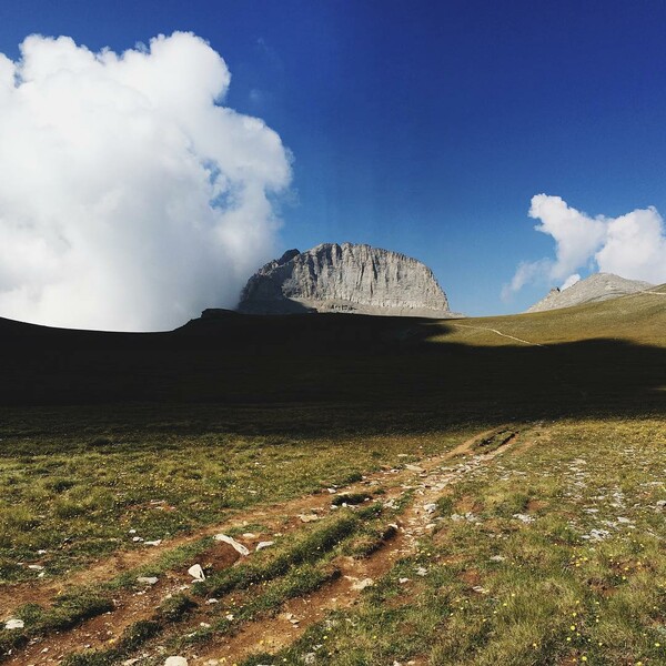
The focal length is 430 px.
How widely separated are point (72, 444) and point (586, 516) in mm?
34722

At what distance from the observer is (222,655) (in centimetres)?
937

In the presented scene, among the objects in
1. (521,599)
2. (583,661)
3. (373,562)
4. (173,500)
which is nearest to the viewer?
(583,661)

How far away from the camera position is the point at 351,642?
31.2ft

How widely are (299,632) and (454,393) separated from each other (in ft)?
195

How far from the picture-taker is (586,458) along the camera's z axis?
1134 inches

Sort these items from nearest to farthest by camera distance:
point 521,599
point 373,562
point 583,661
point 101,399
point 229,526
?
1. point 583,661
2. point 521,599
3. point 373,562
4. point 229,526
5. point 101,399

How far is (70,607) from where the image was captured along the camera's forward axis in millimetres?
10969

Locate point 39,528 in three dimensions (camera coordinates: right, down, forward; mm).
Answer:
(-10958, 7312, 16109)

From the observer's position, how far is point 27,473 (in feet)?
80.3

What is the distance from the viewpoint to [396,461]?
3009 cm

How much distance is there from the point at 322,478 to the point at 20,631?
16.0 m

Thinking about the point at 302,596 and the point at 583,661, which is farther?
the point at 302,596

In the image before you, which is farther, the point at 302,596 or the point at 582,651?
the point at 302,596

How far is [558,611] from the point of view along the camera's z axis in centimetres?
1016

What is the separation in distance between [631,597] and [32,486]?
24.6 meters

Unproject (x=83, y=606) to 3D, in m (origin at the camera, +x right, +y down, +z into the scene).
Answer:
(-6.35, 6.97, 11.00)

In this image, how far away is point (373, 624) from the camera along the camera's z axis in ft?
33.4

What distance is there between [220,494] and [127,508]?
4.21m

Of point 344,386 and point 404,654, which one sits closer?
point 404,654

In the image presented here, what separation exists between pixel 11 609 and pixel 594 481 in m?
24.4

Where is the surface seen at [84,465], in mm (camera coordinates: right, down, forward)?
(-15465, 8269, 26906)

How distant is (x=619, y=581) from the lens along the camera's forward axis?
37.3 ft
